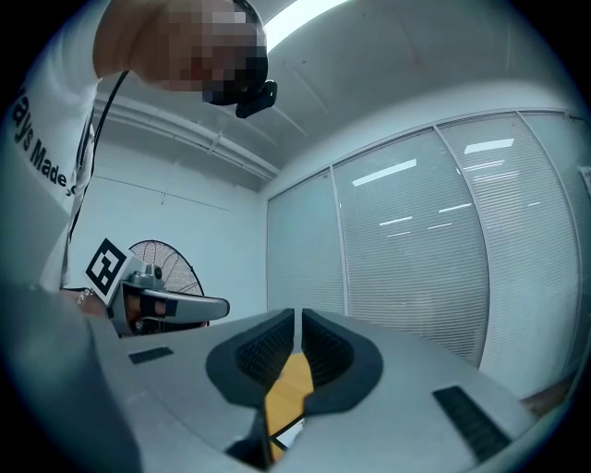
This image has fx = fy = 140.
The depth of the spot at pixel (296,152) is 1.85 m.
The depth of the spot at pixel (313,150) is 1.64 m.
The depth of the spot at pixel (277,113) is 1.79 m.
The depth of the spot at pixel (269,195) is 2.08 m.
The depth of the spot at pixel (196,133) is 1.19 m.
